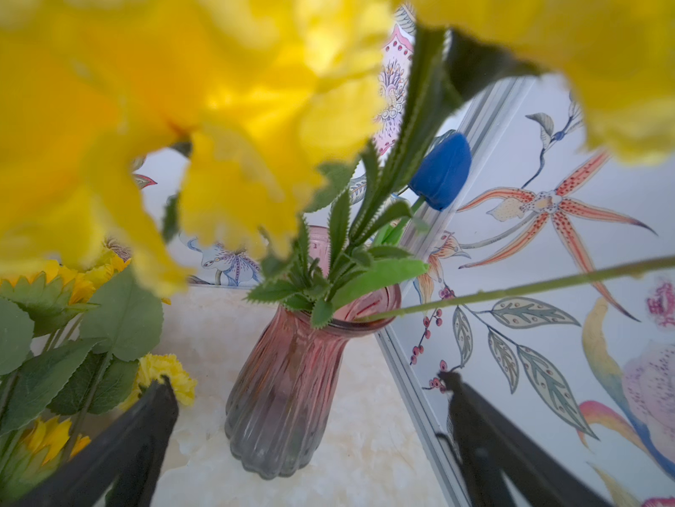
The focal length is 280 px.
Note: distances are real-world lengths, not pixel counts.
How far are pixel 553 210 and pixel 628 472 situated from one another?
0.772 ft

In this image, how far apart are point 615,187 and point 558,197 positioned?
46 millimetres

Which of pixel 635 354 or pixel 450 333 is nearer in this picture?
pixel 635 354

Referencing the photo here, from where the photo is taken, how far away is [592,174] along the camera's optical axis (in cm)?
31.7

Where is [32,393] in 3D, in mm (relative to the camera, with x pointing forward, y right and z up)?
(189, -224, -96)

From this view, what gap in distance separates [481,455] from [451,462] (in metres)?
0.379

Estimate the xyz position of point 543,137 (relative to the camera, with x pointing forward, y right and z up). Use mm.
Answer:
(360, 244, 131)

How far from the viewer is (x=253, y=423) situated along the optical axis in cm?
25.8

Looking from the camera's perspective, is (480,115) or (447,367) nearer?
(480,115)

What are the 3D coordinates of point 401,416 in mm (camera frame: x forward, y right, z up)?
(387, 80, -197)

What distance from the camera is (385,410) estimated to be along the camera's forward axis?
383 mm

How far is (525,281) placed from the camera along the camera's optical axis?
365 mm

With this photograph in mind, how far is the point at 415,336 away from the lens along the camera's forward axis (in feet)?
1.692

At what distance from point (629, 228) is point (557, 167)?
90 mm

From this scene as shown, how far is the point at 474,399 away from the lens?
0.091m

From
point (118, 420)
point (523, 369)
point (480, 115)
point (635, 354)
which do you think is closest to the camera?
point (118, 420)

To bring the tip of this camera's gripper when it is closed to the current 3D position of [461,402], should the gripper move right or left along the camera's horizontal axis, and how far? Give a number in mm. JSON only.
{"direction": "right", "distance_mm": 48}

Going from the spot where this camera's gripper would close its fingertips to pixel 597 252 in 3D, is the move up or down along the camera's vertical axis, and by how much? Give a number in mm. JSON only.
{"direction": "up", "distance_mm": 49}

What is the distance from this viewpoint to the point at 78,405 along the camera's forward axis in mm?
220

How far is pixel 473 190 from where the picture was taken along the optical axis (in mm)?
438

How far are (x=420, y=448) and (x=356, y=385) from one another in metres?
0.098

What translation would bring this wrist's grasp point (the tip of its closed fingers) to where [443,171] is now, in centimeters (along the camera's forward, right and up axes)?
(8.5, 7.4, 9.5)

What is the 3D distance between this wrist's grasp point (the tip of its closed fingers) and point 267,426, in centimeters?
19.5

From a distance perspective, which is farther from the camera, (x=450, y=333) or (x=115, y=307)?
(x=450, y=333)

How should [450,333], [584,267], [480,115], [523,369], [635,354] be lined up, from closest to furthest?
1. [635,354]
2. [584,267]
3. [523,369]
4. [480,115]
5. [450,333]

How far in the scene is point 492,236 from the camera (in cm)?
40.7

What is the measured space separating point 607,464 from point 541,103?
35.9cm
